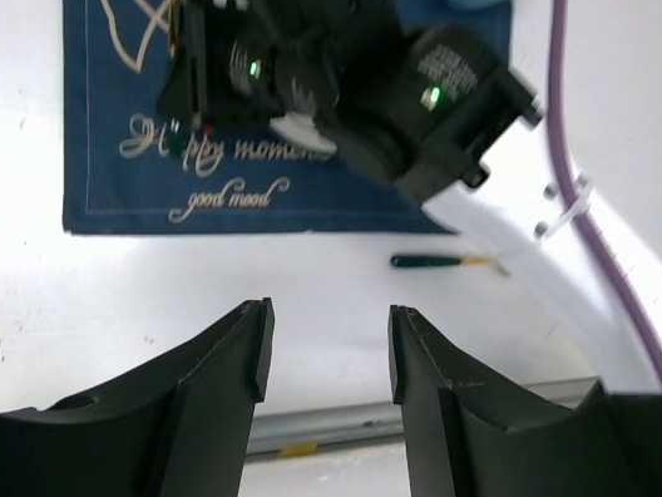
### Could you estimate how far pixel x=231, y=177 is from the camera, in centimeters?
47.2 centimeters.

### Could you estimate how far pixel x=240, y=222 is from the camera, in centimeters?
47.7 centimeters.

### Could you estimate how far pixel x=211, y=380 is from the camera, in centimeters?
9.8 centimeters.

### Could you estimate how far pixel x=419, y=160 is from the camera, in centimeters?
24.2 centimeters.

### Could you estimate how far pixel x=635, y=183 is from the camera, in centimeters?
65.0 centimeters.

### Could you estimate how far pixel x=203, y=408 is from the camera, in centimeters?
9.4 centimeters.

